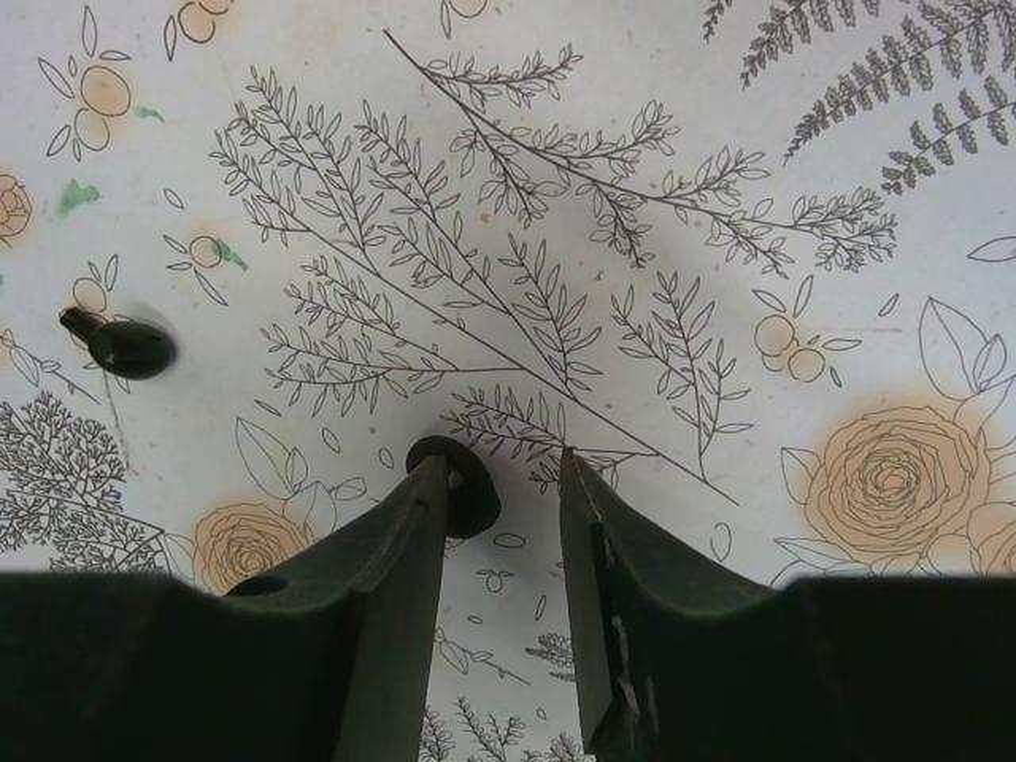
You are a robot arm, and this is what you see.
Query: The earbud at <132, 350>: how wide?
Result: 1.3 centimeters
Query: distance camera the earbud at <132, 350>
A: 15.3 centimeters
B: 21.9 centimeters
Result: A
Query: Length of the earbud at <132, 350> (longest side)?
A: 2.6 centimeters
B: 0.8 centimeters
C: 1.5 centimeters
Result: A
